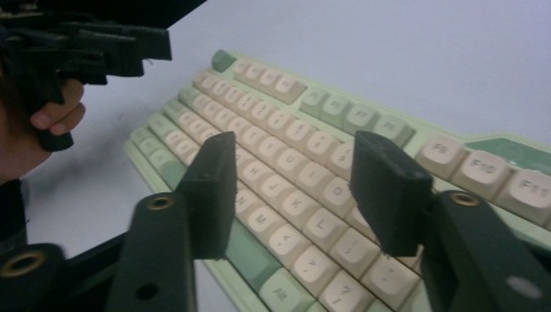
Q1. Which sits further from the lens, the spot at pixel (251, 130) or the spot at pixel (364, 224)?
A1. the spot at pixel (251, 130)

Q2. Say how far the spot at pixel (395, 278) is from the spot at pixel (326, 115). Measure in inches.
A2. 4.0 in

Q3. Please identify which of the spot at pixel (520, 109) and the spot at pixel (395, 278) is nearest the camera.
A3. the spot at pixel (395, 278)

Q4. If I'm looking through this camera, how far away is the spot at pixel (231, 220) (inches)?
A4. 3.8 in

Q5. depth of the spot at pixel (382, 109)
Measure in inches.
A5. 6.8 in

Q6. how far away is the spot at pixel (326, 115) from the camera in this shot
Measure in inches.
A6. 7.1 in

